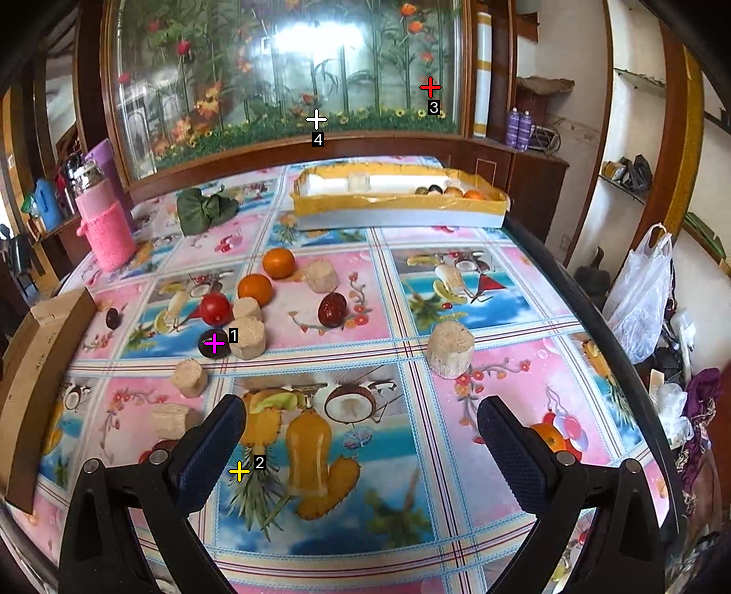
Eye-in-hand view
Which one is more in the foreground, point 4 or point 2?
Point 2
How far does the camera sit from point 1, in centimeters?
Approx. 19.8 cm
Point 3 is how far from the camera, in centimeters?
Approx. 101.8 cm
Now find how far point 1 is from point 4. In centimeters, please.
Approx. 128.7 cm
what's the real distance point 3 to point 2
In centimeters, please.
Approx. 155.8 cm
